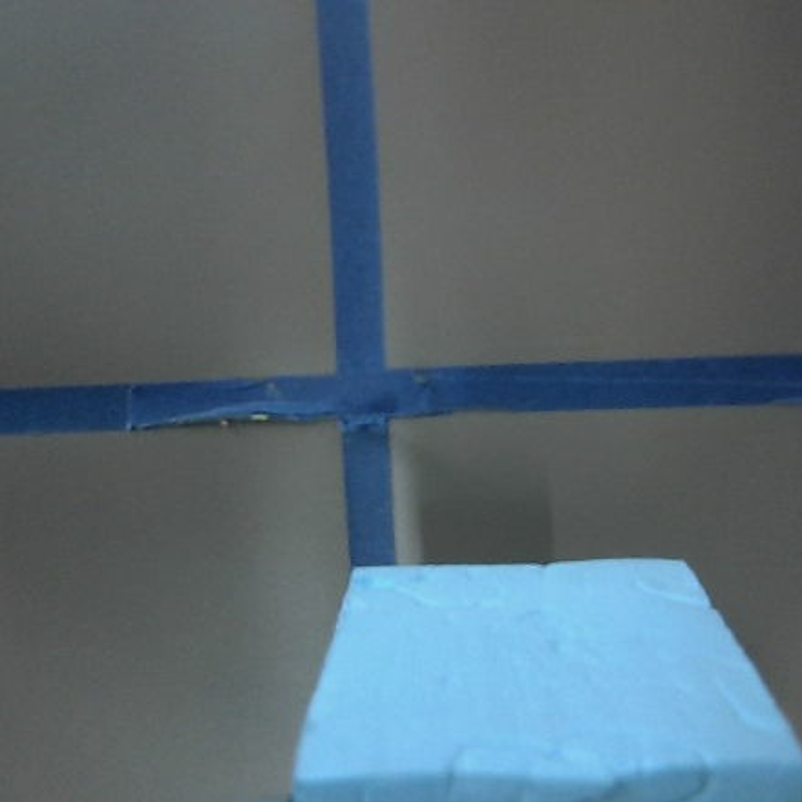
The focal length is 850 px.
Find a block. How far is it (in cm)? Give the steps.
Location: (565, 720)
Opposite edges: (307, 717), (782, 717)
Apparent size = 782 - 307 = 475 px
Real size ≈ 6.0 cm
Depth = focal length * real size / apparent size = 850 * 6.0 / 475 = 10.7 cm
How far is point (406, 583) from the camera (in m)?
0.143
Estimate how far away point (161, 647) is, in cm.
18.6
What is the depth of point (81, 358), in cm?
17.7
